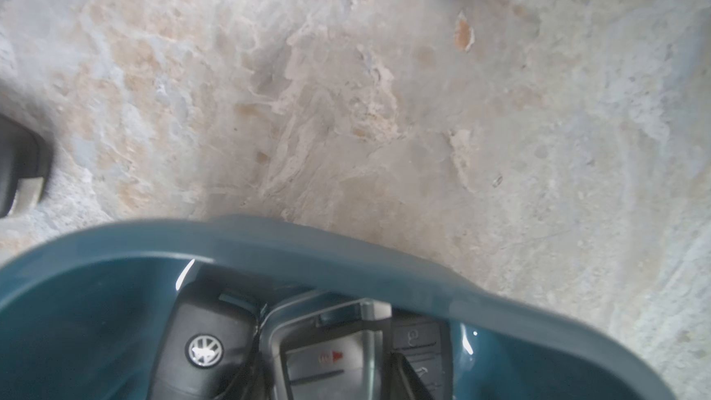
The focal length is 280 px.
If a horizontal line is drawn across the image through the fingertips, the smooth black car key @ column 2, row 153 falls above it.
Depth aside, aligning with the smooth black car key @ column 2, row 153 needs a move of 4.4 in left and 2.4 in up.
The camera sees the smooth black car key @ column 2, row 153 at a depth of 3.8 in.
